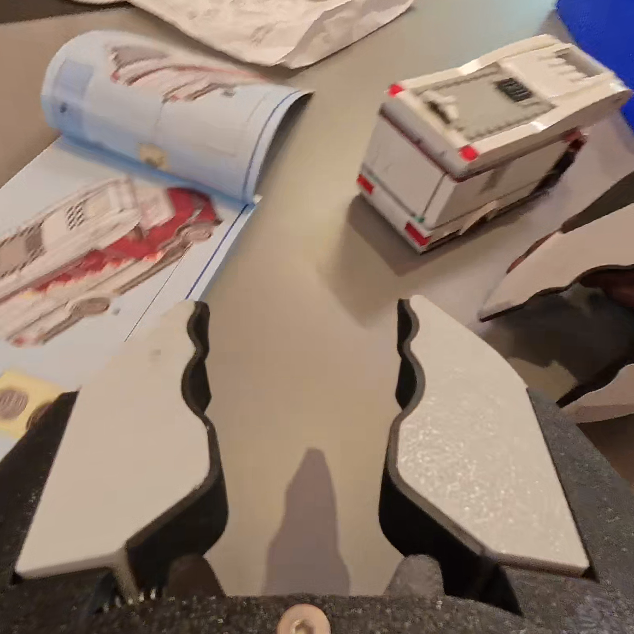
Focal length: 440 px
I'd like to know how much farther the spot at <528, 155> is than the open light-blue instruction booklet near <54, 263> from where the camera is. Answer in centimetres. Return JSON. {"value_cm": 4.4}
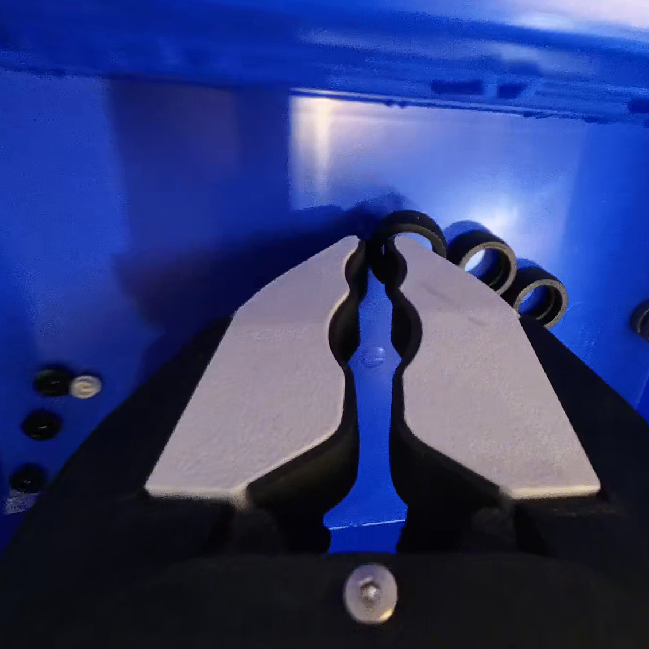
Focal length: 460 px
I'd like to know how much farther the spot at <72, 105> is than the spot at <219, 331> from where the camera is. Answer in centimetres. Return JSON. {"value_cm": 3.1}
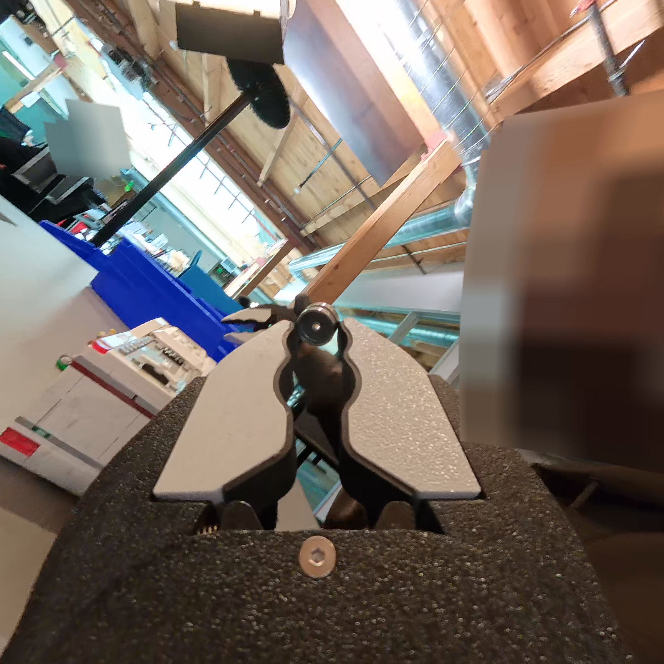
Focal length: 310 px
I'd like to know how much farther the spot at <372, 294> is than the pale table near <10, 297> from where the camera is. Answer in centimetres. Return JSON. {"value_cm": 464.3}
